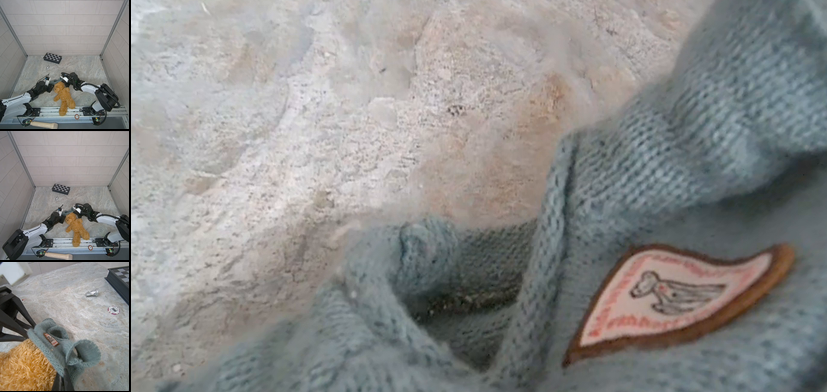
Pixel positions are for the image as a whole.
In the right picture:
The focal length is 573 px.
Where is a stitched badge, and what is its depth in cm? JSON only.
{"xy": [676, 301], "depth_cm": 9.7}
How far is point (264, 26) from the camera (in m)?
0.20
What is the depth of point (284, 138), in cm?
18.2
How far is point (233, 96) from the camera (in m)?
0.18
